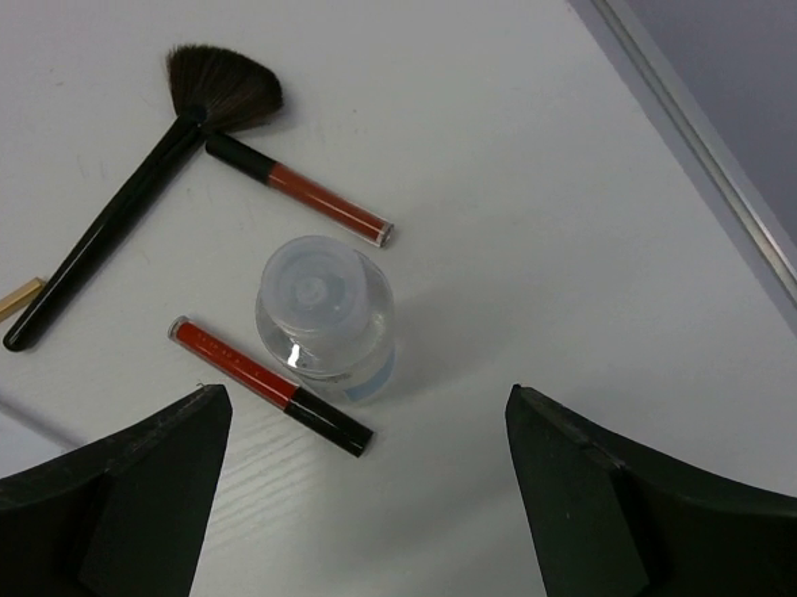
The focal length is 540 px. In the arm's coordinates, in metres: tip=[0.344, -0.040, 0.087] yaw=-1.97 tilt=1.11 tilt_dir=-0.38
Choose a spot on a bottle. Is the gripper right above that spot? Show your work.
Bottle: pixel (325, 301)
Spot straight below the gripper: (376, 421)
Error right in the picture: about -0.008 m
Error up in the picture: about 0.022 m
Picture right, in the arm's axes = (cos(yaw), sin(yaw)) = (cos(-1.97), sin(-1.97)) = (-0.389, -0.921)
Picture up, in the arm's axes = (-sin(yaw), cos(yaw)) = (0.921, -0.389)
Move = error right * picture right + error up * picture up = -0.008 * (-0.389, -0.921) + 0.022 * (0.921, -0.389) = (0.023, -0.001) m
New position = tip + move = (0.344, -0.040) + (0.023, -0.001) = (0.367, -0.041) m
Distance to move = sqrt(0.023^2 + (-0.001)^2) = 0.023 m
Lined up (within 0.02 m)? 0.023 >= 0.02, so no
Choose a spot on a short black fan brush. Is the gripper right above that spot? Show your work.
Short black fan brush: pixel (223, 91)
Spot straight below the gripper: (376, 421)
Error right in the picture: about -0.077 m
Error up in the picture: about 0.166 m
Picture right, in the arm's axes = (cos(yaw), sin(yaw)) = (cos(-1.97), sin(-1.97)) = (-0.389, -0.921)
Picture up, in the arm's axes = (-sin(yaw), cos(yaw)) = (0.921, -0.389)
Move = error right * picture right + error up * picture up = -0.077 * (-0.389, -0.921) + 0.166 * (0.921, -0.389) = (0.183, 0.006) m
New position = tip + move = (0.344, -0.040) + (0.183, 0.006) = (0.527, -0.034) m
Distance to move = sqrt(0.183^2 + 0.006^2) = 0.183 m
Lined up (within 0.02 m)? 0.183 >= 0.02, so no
